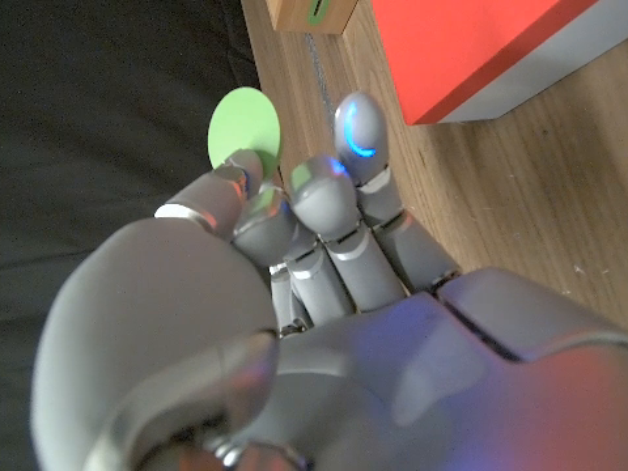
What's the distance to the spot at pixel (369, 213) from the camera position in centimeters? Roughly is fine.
10 centimeters

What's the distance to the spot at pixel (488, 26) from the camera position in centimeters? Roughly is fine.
13 centimeters

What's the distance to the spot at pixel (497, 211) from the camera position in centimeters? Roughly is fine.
23 centimeters

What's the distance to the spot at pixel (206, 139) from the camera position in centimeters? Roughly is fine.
65 centimeters

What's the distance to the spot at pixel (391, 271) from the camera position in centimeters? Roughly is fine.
10 centimeters

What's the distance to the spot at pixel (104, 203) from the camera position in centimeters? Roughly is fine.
56 centimeters

